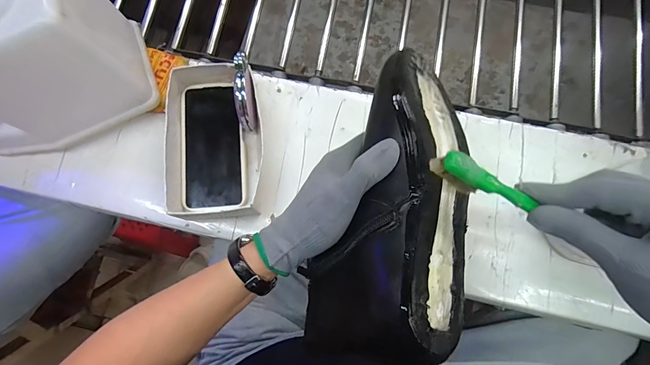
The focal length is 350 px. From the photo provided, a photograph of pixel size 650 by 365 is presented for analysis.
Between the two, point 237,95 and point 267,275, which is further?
point 237,95

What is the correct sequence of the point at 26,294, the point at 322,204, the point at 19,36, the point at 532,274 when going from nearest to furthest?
the point at 322,204 → the point at 19,36 → the point at 532,274 → the point at 26,294

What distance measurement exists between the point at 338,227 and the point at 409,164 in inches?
2.75

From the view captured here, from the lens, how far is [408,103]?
0.857ft

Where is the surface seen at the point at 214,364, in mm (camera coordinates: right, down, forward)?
(-151, 249, 484)

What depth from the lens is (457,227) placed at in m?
0.259

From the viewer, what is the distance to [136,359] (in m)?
0.267

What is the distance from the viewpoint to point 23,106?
15.68 inches

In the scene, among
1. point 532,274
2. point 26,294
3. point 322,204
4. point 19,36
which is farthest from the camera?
point 26,294

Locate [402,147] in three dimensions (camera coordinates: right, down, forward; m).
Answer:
(0.056, -0.025, 0.255)

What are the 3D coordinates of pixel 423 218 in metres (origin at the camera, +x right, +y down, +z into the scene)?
(0.066, 0.024, 0.238)

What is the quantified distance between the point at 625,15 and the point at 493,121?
318 mm

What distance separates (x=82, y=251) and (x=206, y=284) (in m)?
0.460

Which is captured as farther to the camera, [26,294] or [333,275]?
[26,294]

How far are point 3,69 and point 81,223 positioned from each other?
0.291 metres

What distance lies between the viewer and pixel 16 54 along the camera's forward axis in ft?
1.101

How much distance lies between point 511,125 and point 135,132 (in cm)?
50.4

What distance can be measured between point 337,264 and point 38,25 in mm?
348

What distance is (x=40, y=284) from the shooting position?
1.870 ft

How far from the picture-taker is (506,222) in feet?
1.434

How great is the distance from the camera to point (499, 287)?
422 mm

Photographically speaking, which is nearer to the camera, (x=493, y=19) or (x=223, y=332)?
(x=223, y=332)

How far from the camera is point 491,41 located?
0.718 m
